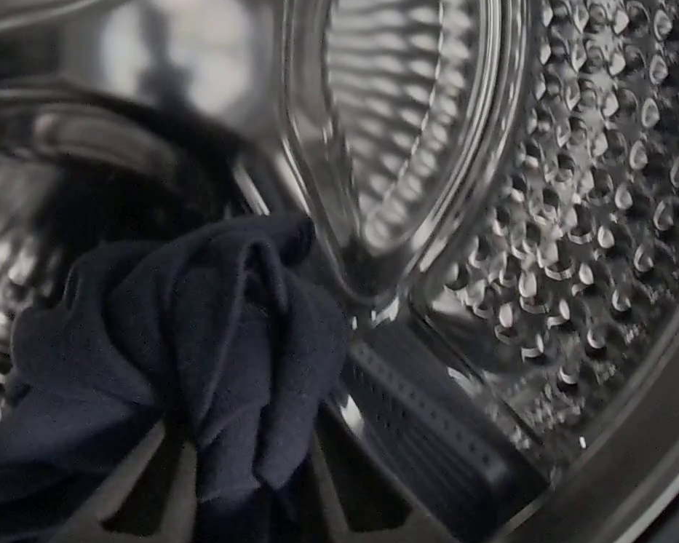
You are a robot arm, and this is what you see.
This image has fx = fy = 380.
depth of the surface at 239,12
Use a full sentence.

The z-distance from the camera to the surface at 239,12 is 140 mm.

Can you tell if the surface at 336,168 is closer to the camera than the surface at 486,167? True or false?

true

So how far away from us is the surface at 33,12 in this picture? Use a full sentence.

The distance between the lens and the surface at 33,12 is 102 mm.

